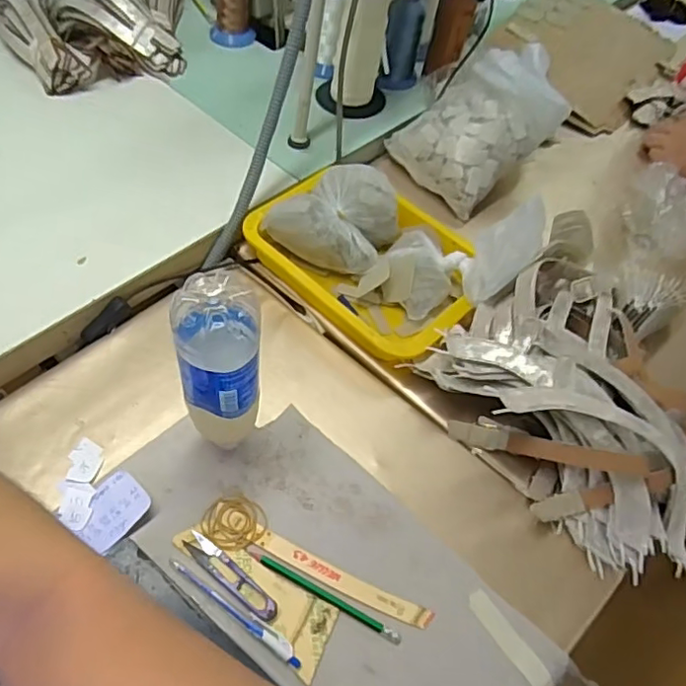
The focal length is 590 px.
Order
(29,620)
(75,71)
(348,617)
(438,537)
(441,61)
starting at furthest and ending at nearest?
(441,61) > (75,71) > (438,537) > (348,617) > (29,620)

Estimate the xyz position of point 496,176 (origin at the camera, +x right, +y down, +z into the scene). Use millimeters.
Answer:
(180, -198, 802)

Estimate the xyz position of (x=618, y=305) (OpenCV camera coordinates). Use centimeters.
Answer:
(29.0, -3.2, 70.4)

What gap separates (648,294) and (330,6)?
56.0cm

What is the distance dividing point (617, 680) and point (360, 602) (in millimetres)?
1018

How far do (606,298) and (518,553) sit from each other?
0.313 meters

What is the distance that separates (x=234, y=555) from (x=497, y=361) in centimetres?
31.6

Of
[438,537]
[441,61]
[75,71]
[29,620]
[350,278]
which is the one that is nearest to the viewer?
[29,620]

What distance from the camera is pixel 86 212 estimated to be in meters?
0.668

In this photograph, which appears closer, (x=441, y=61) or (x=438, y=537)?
(x=438, y=537)

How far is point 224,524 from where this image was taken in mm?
500

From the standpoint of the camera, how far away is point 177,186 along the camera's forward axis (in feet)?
2.335

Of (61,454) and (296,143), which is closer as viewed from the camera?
(61,454)

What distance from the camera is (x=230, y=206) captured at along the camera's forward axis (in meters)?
0.699

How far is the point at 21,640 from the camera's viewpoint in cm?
23.3

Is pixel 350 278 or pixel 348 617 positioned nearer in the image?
pixel 348 617

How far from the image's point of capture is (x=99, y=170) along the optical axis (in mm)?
711

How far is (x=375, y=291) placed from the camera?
0.691 metres

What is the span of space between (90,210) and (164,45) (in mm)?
321

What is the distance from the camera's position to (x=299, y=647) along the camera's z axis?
0.448m

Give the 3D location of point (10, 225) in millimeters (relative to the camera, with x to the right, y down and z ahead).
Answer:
(-382, -132, 639)

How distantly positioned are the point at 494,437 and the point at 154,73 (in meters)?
0.681

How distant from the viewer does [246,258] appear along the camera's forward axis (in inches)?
27.83
